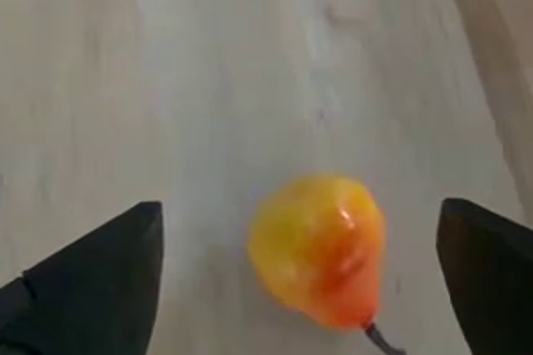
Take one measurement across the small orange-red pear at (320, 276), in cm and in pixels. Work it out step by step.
True span ~ 2.5 cm
Edge pixels: (264, 286), (379, 267)
Span in the image = sqrt((379 - 264)**2 + (286 - 267)**2) = 117 px
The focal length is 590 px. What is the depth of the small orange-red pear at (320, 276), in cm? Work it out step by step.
Depth = focal length * true span / span in the image = 590 * 2.5 / 117 = 12.6 cm
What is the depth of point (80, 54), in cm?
16.2
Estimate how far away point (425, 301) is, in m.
0.144
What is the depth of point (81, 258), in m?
0.081
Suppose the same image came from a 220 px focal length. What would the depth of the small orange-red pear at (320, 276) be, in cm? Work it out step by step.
Depth = focal length * true span / span in the image = 220 * 2.5 / 117 = 4.7 cm
